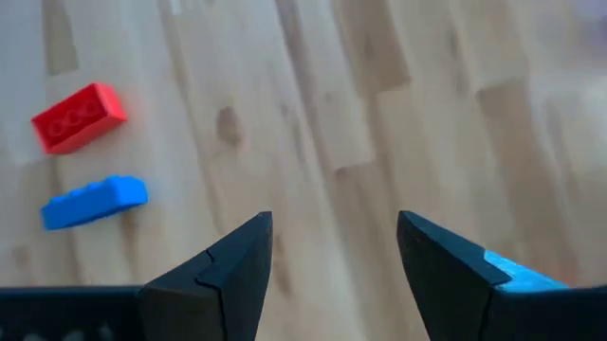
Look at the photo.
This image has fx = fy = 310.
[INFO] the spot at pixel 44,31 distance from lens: 274 mm
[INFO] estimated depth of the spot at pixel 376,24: 247 mm
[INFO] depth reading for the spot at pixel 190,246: 253 mm
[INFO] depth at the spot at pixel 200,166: 255 mm
